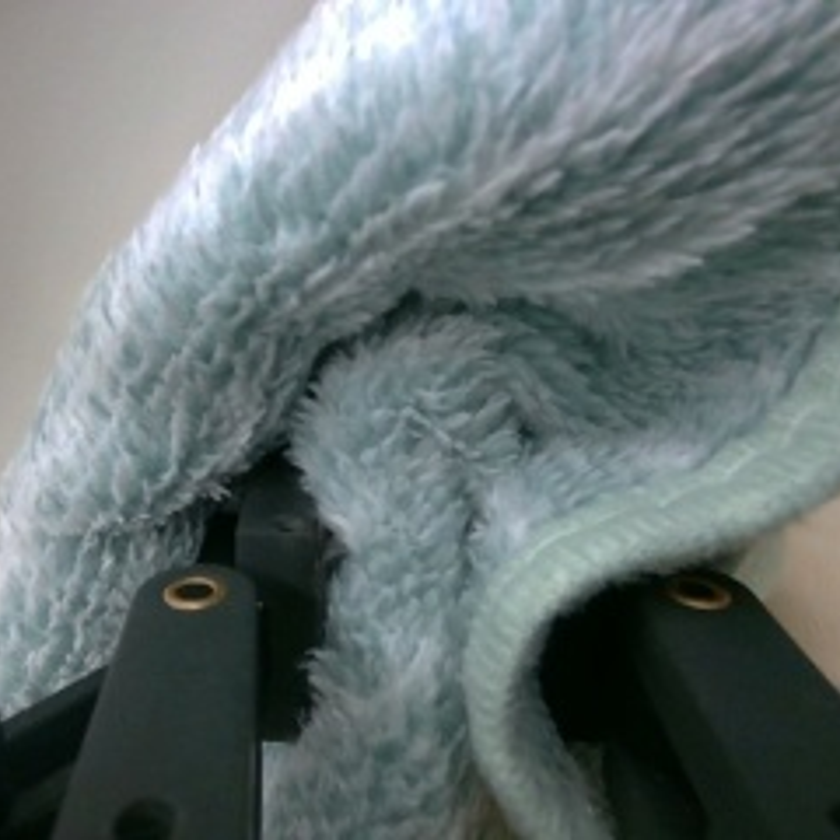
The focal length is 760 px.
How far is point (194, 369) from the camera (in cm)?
7.5
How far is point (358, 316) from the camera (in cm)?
7.3
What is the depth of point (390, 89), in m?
0.06
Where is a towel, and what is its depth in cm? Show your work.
Location: (582, 257)
Edges: (225, 122), (752, 540)
Size in the image = sqrt((752 - 225)**2 + (540 - 122)**2) = 673 px
Actual size ~ 6.0 cm
Distance = focal length * actual size / size in the image = 760 * 6.0 / 673 = 6.8 cm
